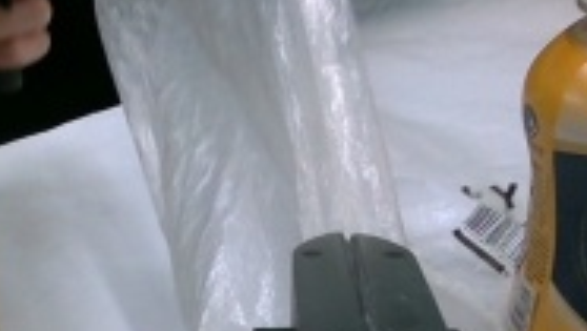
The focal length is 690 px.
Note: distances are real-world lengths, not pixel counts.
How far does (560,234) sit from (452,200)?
14.6 centimetres

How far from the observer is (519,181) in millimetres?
386

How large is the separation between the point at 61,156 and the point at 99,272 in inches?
5.89

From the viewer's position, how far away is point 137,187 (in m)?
0.45

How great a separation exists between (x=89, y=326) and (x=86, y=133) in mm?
212

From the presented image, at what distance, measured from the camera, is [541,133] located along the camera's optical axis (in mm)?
227

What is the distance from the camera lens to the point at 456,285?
332mm

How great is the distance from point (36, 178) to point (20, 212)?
1.63 inches

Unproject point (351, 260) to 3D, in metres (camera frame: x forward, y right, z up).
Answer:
(0.112, 0.010, -0.016)

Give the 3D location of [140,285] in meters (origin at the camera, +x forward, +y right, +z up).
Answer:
(0.371, -0.084, -0.066)

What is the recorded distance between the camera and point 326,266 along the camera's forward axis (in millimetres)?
105

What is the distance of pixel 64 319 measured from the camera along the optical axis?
0.36 metres

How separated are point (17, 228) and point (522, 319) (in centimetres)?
31.7

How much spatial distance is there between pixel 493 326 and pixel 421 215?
0.292 feet

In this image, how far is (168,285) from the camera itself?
367 mm

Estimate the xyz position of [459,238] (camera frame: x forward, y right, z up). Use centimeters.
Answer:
(36.0, 8.7, -3.9)

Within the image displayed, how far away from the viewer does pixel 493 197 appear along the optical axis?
381mm

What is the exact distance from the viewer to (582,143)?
0.21 metres
